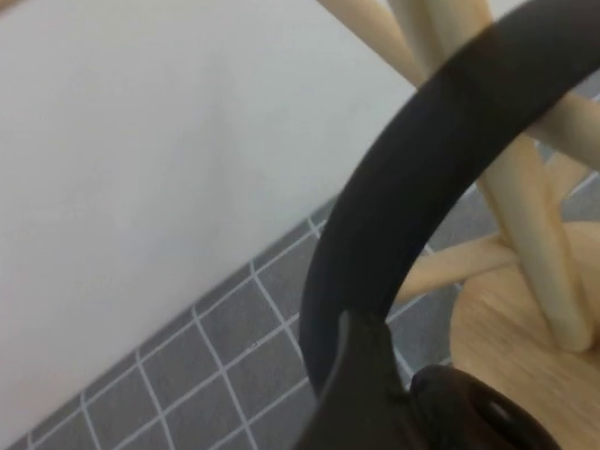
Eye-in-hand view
(1) Which is more close to camera, the point at (9, 87) or the point at (113, 391)?
Solution: The point at (9, 87) and the point at (113, 391) differ in depth, and the closer of them is the point at (9, 87).
(2) If I drew a straight line from the point at (113, 391) to the point at (252, 184), how long would it be in millimetres?
Solution: Straight-line distance, the point at (113, 391) to the point at (252, 184): 181 mm.
(3) what's the real distance the point at (361, 64) to the point at (240, 397)
Use millimetres.
Solution: From the point at (361, 64) to the point at (240, 397) it is 212 mm.
(4) what's the real distance the point at (9, 87) to the point at (187, 175)
Use millimetres.
Solution: The distance of the point at (9, 87) from the point at (187, 175) is about 109 mm.
(5) what is distance of the point at (240, 397) to the camera
Use millimetres.
Solution: Relative to the camera, the point at (240, 397) sits at a depth of 422 mm.
